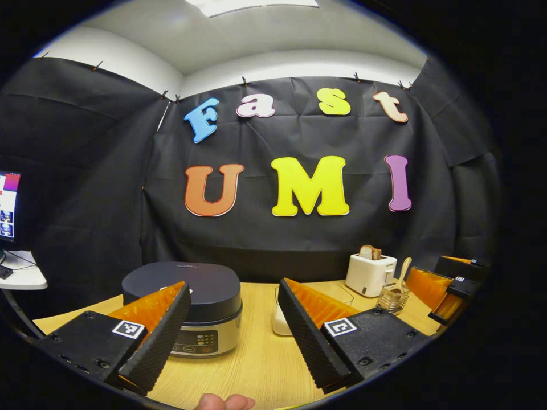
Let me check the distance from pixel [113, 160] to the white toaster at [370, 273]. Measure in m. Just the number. 1.283
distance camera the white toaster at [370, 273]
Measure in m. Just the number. 0.504
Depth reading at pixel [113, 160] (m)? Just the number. 0.645
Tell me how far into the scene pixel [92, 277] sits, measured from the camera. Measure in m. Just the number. 0.471
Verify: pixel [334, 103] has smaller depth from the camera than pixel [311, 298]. No
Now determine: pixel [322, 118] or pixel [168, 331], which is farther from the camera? pixel [322, 118]
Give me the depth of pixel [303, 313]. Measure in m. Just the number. 0.094
